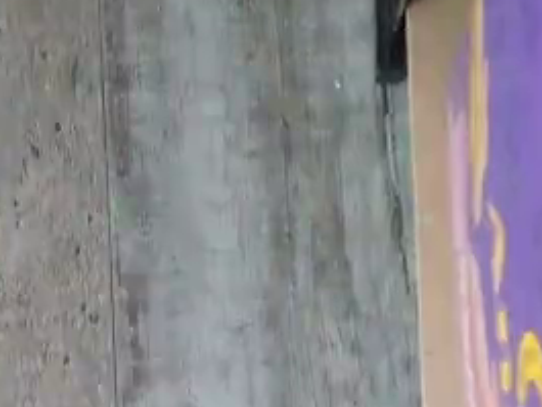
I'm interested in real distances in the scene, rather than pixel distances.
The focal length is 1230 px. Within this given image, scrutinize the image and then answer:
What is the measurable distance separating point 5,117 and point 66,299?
59 mm

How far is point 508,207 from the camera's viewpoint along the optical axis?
0.151m

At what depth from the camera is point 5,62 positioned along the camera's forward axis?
0.388 meters

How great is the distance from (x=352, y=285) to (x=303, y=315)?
0.018 metres

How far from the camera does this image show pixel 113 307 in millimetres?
381

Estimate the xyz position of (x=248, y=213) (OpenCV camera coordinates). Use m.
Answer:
(-0.007, 0.003, 0.382)

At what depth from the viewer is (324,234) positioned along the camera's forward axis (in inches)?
15.00

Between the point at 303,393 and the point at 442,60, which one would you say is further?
the point at 303,393

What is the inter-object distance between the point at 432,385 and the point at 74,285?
127mm

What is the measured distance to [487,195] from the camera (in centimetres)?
17.6

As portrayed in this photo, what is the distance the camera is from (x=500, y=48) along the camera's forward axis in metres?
0.155

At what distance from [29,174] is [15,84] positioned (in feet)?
0.093

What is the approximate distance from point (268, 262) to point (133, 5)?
0.297ft

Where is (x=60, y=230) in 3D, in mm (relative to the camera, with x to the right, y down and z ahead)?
(-64, 8, 384)

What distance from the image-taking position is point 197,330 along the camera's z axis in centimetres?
38.0

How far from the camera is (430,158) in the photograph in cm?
30.8

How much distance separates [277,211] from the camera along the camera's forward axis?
382 mm

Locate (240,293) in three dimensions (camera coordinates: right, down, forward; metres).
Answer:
(-0.009, 0.028, 0.380)

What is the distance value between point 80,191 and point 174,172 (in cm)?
2.9

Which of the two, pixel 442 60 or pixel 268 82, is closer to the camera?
pixel 442 60
